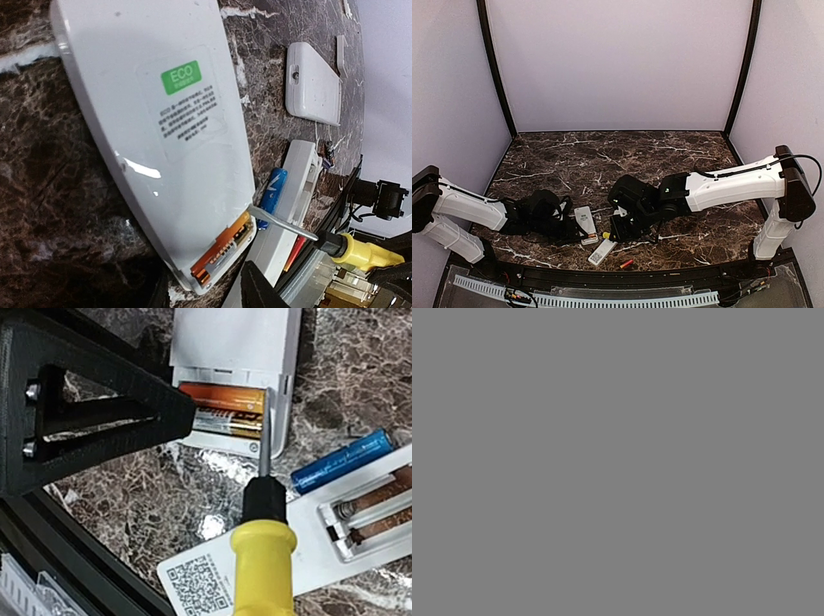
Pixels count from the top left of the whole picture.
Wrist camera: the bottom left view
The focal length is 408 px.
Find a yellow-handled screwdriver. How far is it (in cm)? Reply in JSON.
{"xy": [255, 602], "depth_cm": 9.4}
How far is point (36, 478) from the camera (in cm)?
13.3
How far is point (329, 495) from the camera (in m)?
0.15
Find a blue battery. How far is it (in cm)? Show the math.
Pixel: (340, 458)
Edge pixels: (293, 486), (388, 438)
Apparent size = sqrt((388 - 293)^2 + (486 - 438)^2) = 106 px
Actual size ≈ 4.2 cm
Depth = focal length * actual size / apparent size = 408 * 4.2 / 106 = 16.2 cm
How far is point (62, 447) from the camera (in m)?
0.14
